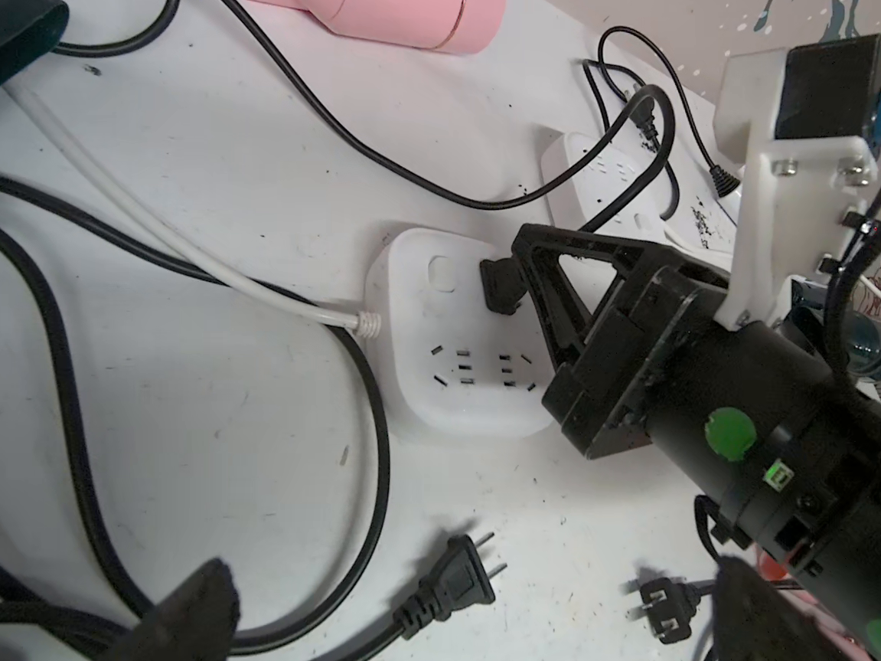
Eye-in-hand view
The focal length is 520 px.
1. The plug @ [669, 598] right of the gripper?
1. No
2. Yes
2.
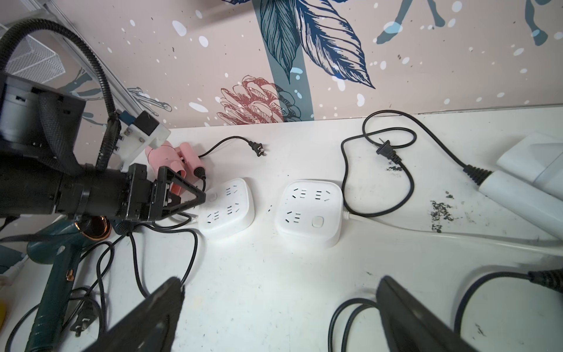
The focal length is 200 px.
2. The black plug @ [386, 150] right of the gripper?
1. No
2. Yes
2.
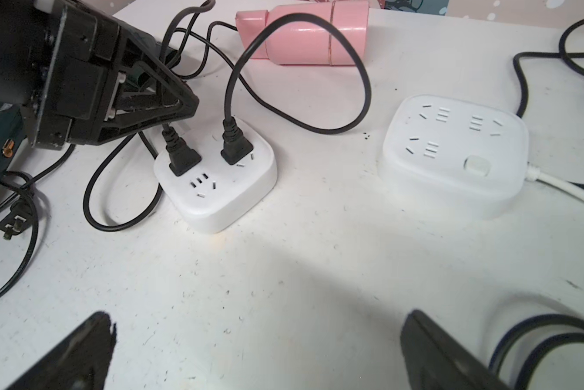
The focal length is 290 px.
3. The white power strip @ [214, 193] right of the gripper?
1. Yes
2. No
2.
